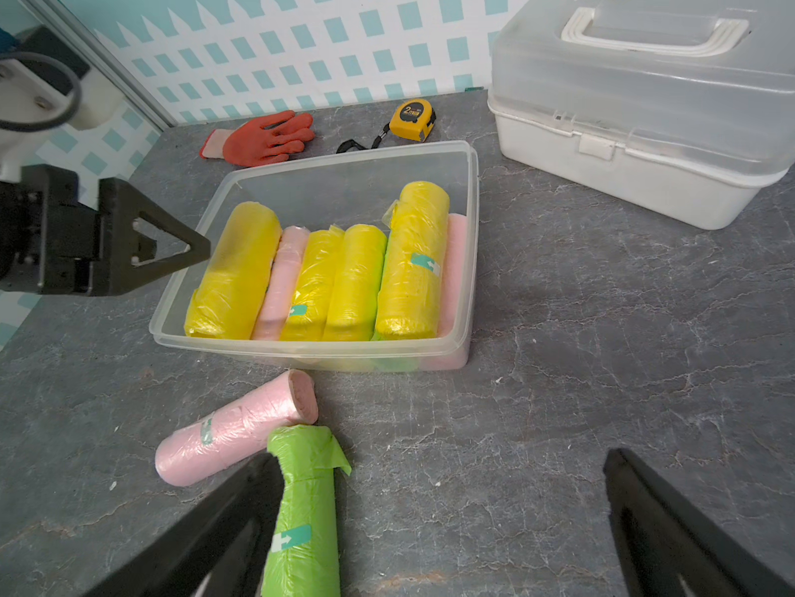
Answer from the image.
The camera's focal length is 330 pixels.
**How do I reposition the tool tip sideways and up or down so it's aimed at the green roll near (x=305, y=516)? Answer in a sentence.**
In its own frame, the gripper should go toward the green roll near (x=305, y=516) by 10.2 cm to the left and 16.7 cm down.

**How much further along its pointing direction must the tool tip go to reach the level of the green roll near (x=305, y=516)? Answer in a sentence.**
The approach depth from the fingertips to the green roll near (x=305, y=516) is about 9.0 cm.

